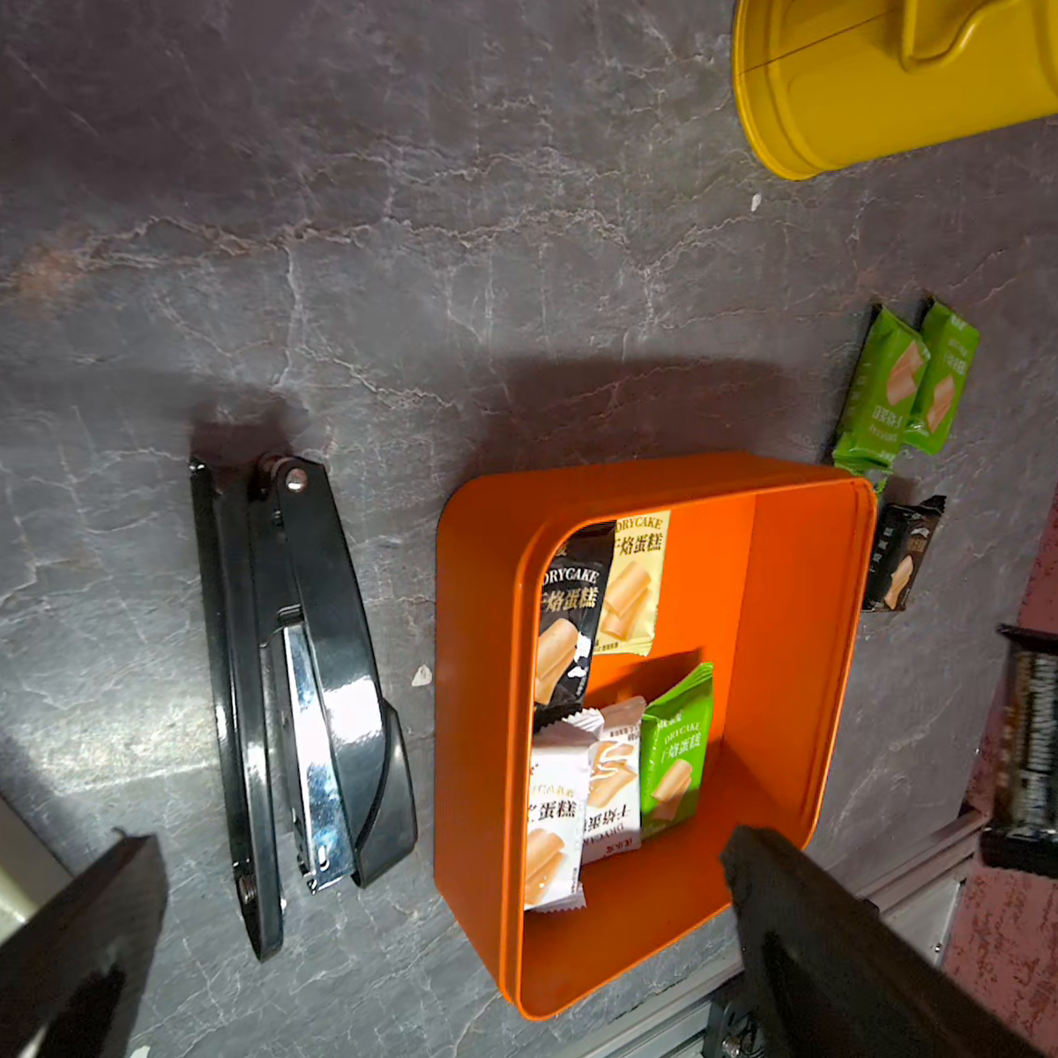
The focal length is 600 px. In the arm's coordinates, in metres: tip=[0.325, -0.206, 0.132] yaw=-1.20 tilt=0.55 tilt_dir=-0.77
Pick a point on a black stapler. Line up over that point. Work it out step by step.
Black stapler: pixel (292, 663)
Where the gripper would land: (290, 633)
Error right in the image ≈ 0.000 m
Error up in the image ≈ -0.009 m
Image right, in the arm's axes = (cos(yaw), sin(yaw)) = (cos(-1.20), sin(-1.20)) = (0.362, -0.932)
Image up, in the arm's axes = (-sin(yaw), cos(yaw)) = (0.932, 0.362)
Move = error right × image right + error up × image up = 0.000 × (0.362, -0.932) + (-0.009) × (0.932, 0.362) = (-0.008, -0.003) m
Target = tip + move = (0.325, -0.206) + (-0.008, -0.003) = (0.317, -0.209) m
Distance to move = √((-0.008)² + (-0.003)²) = 0.009 m
Already lined up (within 0.02 m)? 0.009 < 0.02, so yes
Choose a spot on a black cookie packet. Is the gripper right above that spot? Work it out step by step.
Black cookie packet: pixel (904, 523)
Where the gripper would land: (290, 633)
Error right in the image ≈ 0.370 m
Error up in the image ≈ -0.016 m (as if seen from straight overhead; perspective puts the point's pixel above the landing spot)
Image right, in the arm's axes = (cos(yaw), sin(yaw)) = (cos(-1.20), sin(-1.20)) = (0.362, -0.932)
Image up, in the arm's axes = (-sin(yaw), cos(yaw)) = (0.932, 0.362)
Move = error right × image right + error up × image up = 0.370 × (0.362, -0.932) + (-0.016) × (0.932, 0.362) = (0.119, -0.351) m
Target = tip + move = (0.325, -0.206) + (0.119, -0.351) = (0.444, -0.557) m
Distance to move = √(0.119² + (-0.351)²) = 0.371 m
Lined up (within 0.02 m)? 0.371 ≥ 0.02, so no
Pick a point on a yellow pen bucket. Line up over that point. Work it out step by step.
Yellow pen bucket: pixel (862, 78)
Where the gripper would land: (290, 633)
Error right in the image ≈ 0.201 m
Error up in the image ≈ 0.162 m
Image right, in the arm's axes = (cos(yaw), sin(yaw)) = (cos(-1.20), sin(-1.20)) = (0.362, -0.932)
Image up, in the arm's axes = (-sin(yaw), cos(yaw)) = (0.932, 0.362)
Move = error right × image right + error up × image up = 0.201 × (0.362, -0.932) + 0.162 × (0.932, 0.362) = (0.224, -0.129) m
Target = tip + move = (0.325, -0.206) + (0.224, -0.129) = (0.549, -0.335) m
Distance to move = √(0.224² + (-0.129)²) = 0.258 m
Already lined up (within 0.02 m)? 0.258 ≥ 0.02, so no
